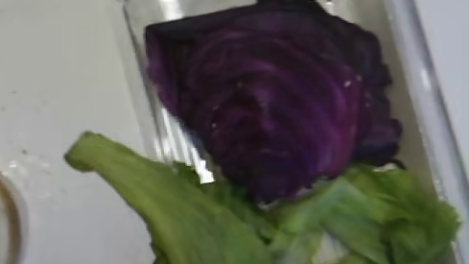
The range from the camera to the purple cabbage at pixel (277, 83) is 222 millimetres.
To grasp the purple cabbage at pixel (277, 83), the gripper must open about 109 millimetres.
